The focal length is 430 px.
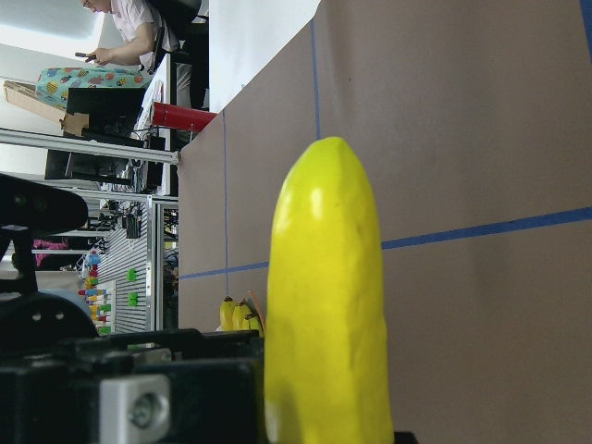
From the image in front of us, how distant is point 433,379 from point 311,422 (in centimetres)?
39.7

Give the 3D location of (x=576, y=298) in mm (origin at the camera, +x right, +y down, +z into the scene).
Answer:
(230, 64, 349)

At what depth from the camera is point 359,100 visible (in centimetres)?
60.0

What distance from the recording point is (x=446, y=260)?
462mm

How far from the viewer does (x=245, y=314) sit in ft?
2.397

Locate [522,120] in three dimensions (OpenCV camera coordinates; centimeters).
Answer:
(20.9, -9.3, 39.5)

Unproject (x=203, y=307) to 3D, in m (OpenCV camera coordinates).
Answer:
(-0.244, 0.228, 1.120)

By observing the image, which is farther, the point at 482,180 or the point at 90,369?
the point at 482,180

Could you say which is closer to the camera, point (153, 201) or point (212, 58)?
point (212, 58)

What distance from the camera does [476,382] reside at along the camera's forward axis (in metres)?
0.424

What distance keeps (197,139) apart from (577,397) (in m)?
1.082

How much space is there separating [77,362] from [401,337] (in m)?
0.462

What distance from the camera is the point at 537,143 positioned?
1.252ft

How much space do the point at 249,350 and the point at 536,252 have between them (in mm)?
296

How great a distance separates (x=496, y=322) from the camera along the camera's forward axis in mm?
409

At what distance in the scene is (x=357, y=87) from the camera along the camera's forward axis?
60.5 centimetres

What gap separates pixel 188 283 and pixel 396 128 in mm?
879

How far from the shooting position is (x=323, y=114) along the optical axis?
0.676 meters

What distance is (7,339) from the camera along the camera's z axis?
17.0 centimetres

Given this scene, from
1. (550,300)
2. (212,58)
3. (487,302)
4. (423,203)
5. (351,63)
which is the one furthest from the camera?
(212,58)

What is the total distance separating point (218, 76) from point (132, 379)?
1397 mm

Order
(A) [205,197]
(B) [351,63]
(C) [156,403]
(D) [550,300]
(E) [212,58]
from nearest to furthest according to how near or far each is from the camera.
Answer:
(C) [156,403]
(D) [550,300]
(B) [351,63]
(A) [205,197]
(E) [212,58]
